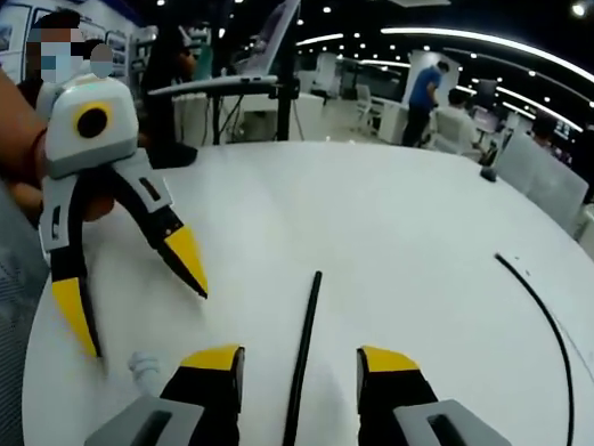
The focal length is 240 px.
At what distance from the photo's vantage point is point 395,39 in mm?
4176

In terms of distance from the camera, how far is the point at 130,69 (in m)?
2.517

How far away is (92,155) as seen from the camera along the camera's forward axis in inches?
4.85

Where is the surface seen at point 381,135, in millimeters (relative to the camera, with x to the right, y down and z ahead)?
(1437, -1504, 3759)

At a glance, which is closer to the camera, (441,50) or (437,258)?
(437,258)

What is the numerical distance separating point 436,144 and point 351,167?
259.6 centimetres

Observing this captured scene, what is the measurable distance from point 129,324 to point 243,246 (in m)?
0.132

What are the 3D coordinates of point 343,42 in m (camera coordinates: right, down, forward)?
(1.131, -4.309, 4.513)

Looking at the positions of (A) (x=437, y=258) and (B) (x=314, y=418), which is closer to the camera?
(B) (x=314, y=418)

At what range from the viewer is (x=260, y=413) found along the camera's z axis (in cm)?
11.0

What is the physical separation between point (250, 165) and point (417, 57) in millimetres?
6039

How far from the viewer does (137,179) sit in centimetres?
15.3

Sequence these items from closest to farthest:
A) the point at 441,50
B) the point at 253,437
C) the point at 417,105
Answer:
the point at 253,437 → the point at 417,105 → the point at 441,50

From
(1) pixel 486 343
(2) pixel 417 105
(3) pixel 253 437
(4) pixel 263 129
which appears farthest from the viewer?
(2) pixel 417 105

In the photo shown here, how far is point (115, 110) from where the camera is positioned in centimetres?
11.4

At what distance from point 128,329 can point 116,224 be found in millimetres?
159

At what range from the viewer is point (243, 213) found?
282 mm

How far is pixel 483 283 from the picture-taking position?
0.220 metres

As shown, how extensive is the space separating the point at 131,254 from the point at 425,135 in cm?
354.5

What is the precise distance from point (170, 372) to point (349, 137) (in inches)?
158.46

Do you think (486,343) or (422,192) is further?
(422,192)

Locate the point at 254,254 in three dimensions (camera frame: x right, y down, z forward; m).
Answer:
(-0.040, 0.030, 0.227)

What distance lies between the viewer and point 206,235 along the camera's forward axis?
9.54 inches
